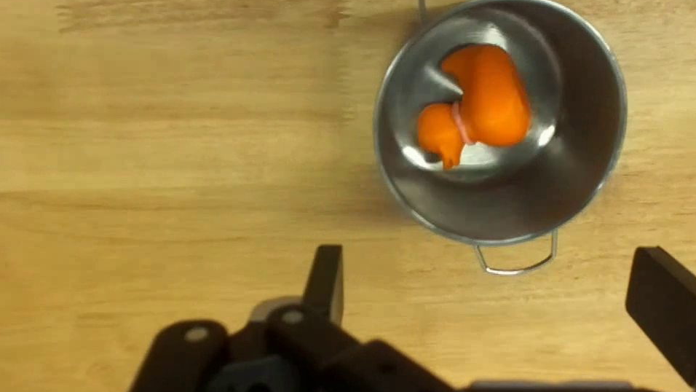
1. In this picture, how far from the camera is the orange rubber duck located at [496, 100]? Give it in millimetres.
227 millimetres
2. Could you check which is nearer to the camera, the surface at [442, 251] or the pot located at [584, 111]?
The pot located at [584, 111]
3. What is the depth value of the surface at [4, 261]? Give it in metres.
0.313 metres
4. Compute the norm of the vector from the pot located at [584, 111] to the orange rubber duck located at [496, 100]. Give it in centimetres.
3.9 centimetres
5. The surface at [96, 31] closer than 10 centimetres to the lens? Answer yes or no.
No
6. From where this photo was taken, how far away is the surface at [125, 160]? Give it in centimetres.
28.6 centimetres
